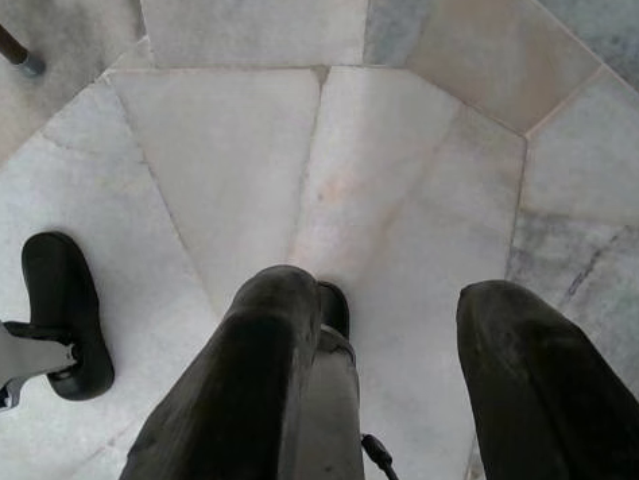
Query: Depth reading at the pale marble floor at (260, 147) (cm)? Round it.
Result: around 63 centimetres
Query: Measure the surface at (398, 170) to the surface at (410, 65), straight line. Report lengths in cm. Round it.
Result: around 12 centimetres
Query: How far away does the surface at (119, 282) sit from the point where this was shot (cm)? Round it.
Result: around 65 centimetres
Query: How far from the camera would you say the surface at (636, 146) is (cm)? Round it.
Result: around 61 centimetres
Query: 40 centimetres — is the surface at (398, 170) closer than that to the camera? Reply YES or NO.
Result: NO
